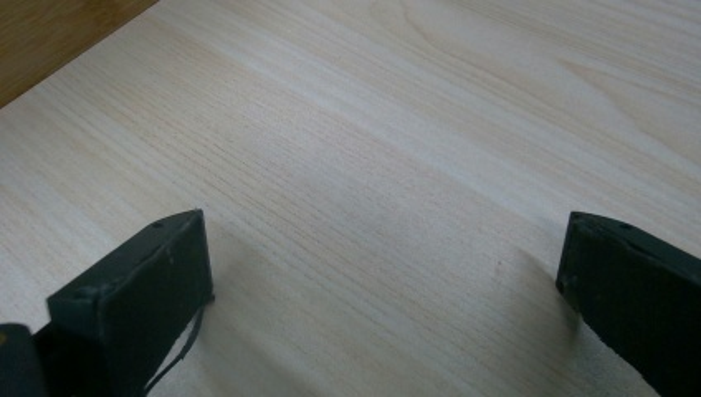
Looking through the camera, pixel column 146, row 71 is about 150 mm away.
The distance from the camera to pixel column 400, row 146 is 131 mm.
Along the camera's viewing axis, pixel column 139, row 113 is 140 mm out.
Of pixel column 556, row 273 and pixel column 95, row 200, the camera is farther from pixel column 95, row 200.
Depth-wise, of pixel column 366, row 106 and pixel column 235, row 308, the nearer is pixel column 235, row 308.
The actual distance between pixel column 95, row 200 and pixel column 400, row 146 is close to 108 mm.
